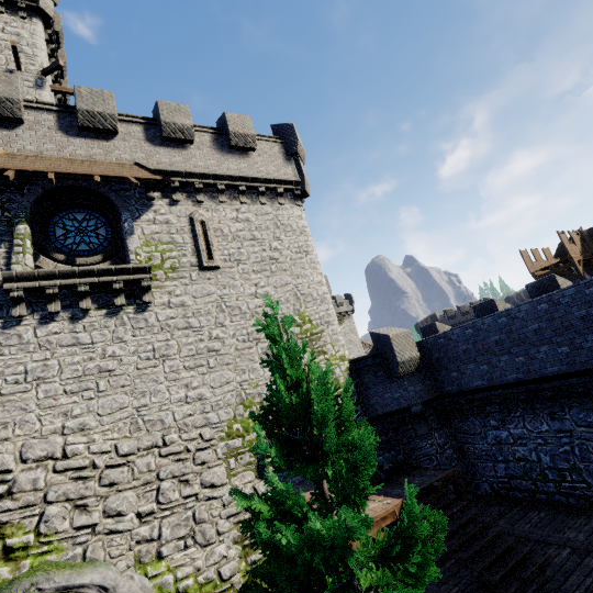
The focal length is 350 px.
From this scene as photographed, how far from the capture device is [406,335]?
15506mm

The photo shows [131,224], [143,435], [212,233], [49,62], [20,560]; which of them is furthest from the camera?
[49,62]

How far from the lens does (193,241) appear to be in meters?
14.7

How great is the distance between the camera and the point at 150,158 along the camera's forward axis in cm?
1474

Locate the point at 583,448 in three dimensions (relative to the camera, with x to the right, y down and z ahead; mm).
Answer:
(9609, 5072, 11449)

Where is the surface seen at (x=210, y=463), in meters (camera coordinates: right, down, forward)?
(-2.81, 5.49, 11.80)

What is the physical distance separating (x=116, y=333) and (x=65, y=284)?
2.19 m

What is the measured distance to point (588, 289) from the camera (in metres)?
10.4

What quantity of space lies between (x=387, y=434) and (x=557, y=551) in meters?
6.71

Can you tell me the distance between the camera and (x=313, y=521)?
14.4ft

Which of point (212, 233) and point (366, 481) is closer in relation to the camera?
point (366, 481)

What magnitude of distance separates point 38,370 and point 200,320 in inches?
199

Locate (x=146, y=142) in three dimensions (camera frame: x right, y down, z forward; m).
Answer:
(-6.28, -6.51, 14.94)

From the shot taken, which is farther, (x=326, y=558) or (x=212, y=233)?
(x=212, y=233)

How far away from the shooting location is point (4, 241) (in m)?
11.8

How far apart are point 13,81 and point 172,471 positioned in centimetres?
1464

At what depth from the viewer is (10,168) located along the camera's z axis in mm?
11487

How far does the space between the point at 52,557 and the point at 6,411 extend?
405cm

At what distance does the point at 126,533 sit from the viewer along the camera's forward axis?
9.97 metres

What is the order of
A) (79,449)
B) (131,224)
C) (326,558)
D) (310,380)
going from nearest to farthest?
1. (326,558)
2. (310,380)
3. (79,449)
4. (131,224)

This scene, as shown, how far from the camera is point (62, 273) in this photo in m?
11.6

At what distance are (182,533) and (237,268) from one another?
30.6 ft
